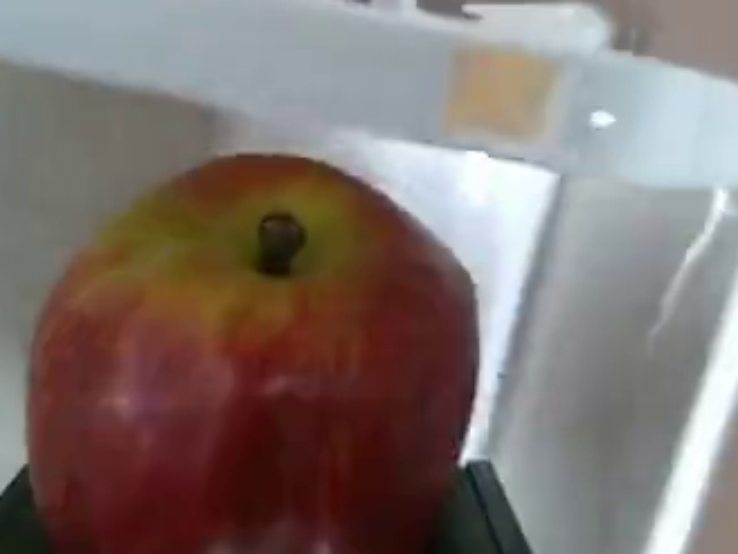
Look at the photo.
pixel (x=667, y=122) z distance from camera ... 3.3 inches
nearer of pixel (x=145, y=487) and pixel (x=448, y=199) ... pixel (x=145, y=487)
depth at pixel (x=520, y=183) ... 7.6 inches
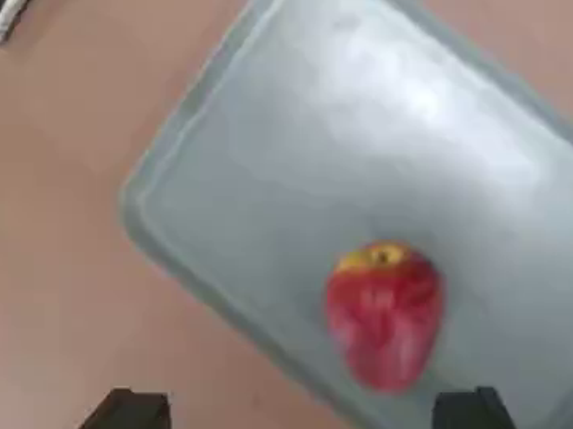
the flat dark gray tray at pixel (x=532, y=185) z distance from camera ... 15.2 inches
nearer of the small dark-red apple at pixel (x=383, y=311) and pixel (x=193, y=268) ... the small dark-red apple at pixel (x=383, y=311)
depth at pixel (x=422, y=196) ... 16.0 inches
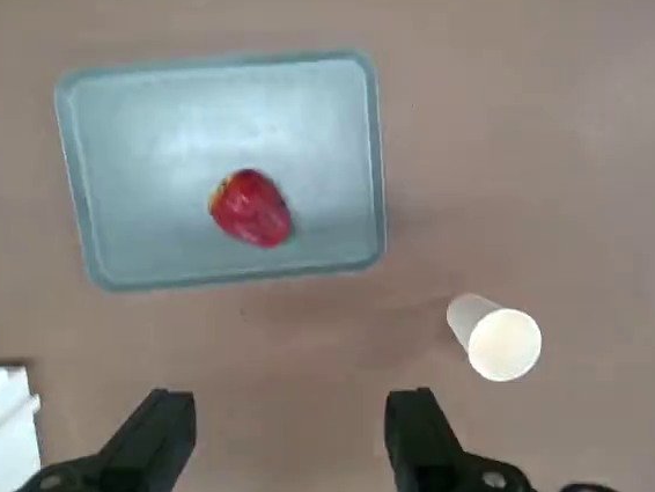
the white paper cup at pixel (x=495, y=339) z distance from camera ... 18.2 inches
nearer of pixel (x=428, y=156) and the apple at pixel (x=250, y=207) ... the apple at pixel (x=250, y=207)
depth at pixel (x=129, y=390) ... 21.7 inches
